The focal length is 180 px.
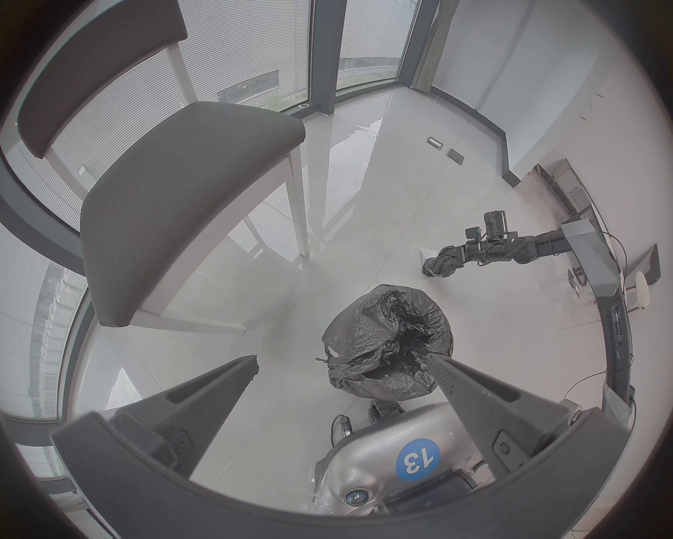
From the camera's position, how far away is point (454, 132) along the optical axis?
3.698ft

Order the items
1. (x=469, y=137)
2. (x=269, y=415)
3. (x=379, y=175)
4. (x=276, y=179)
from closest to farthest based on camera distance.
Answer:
(x=276, y=179) → (x=269, y=415) → (x=379, y=175) → (x=469, y=137)

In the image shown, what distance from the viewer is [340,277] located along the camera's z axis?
23.95 inches

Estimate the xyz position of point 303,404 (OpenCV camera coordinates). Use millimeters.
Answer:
(-95, 400, 464)

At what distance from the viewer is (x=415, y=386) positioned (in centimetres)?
28.4

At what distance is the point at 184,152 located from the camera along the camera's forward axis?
0.17 m

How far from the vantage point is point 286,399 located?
0.46 meters

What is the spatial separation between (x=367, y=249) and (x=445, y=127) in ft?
4.85

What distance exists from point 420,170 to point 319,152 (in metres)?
0.54

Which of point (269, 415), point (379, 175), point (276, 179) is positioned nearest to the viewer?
point (276, 179)

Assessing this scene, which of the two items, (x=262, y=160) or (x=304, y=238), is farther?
(x=304, y=238)

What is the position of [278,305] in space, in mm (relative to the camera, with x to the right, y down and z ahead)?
(-180, 111, 557)

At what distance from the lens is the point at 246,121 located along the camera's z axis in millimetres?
205

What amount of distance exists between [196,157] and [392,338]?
0.42 m

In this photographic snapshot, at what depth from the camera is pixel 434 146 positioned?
97.1 centimetres

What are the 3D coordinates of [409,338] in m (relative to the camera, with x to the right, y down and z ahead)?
(0.167, 0.155, 0.382)

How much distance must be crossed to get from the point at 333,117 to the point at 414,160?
594 mm

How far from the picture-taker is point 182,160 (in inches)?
6.70

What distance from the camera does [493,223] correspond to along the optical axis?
346 millimetres

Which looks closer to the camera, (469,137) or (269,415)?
(269,415)

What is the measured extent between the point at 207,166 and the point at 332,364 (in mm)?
365

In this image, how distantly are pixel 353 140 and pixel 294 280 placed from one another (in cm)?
84.8
